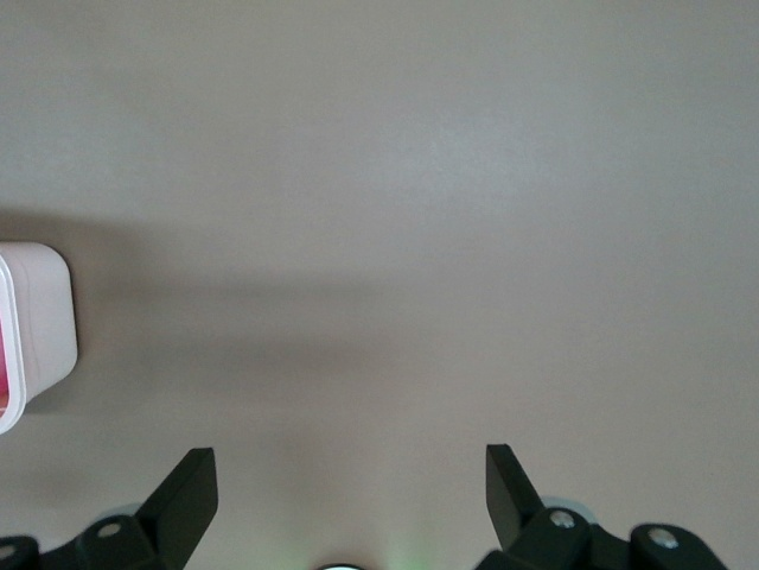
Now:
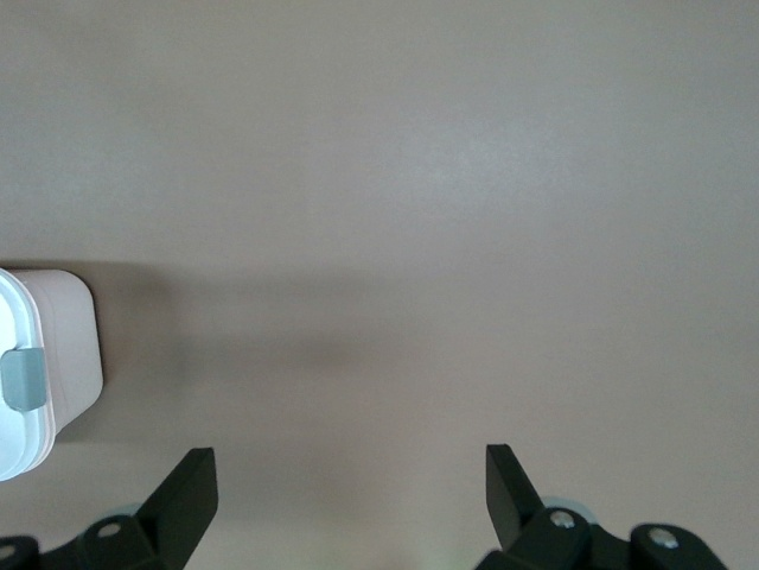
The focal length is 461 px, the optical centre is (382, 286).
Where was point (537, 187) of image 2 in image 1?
[505, 176]
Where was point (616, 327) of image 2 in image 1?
[577, 314]
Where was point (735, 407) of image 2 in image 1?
[689, 394]
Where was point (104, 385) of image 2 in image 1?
[79, 358]
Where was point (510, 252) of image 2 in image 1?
[477, 238]
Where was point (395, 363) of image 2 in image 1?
[364, 344]
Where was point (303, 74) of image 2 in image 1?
[280, 59]
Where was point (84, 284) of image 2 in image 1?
[61, 258]
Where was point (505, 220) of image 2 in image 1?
[473, 207]
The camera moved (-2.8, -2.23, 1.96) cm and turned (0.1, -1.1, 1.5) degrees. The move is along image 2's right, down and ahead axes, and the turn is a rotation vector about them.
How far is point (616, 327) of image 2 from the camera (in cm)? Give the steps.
In image 1: (577, 314)
Lens distortion: small
Corrected for the turn = (577, 314) rotated by (-0.1, 1.1, -1.5) degrees = (588, 310)
Parallax in x = 588 − 616 = -28 px
Pixels from centre = 588 − 382 = 206 px
Depth = (focal length × move right − pixels from centre × move ahead) ÷ parallax = (461 × (-2.8) − 206 × 1.96) ÷ (-28) = (-1290.8 − 403.76) ÷ (-28) = -1694.56 ÷ (-28) = 60.5 cm
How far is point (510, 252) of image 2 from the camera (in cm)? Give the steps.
In image 1: (477, 238)
Lens distortion: small
Corrected for the turn = (477, 238) rotated by (-0.1, 1.1, -1.5) degrees = (485, 236)
Parallax in x = 485 − 510 = -25 px
Pixels from centre = 485 − 382 = 103 px
Depth = (focal length × move right − pixels from centre × move ahead) ÷ parallax = (461 × (-2.8) − 103 × 1.96) ÷ (-25) = (-1290.8 − 201.88) ÷ (-25) = -1492.68 ÷ (-25) = 59.7 cm
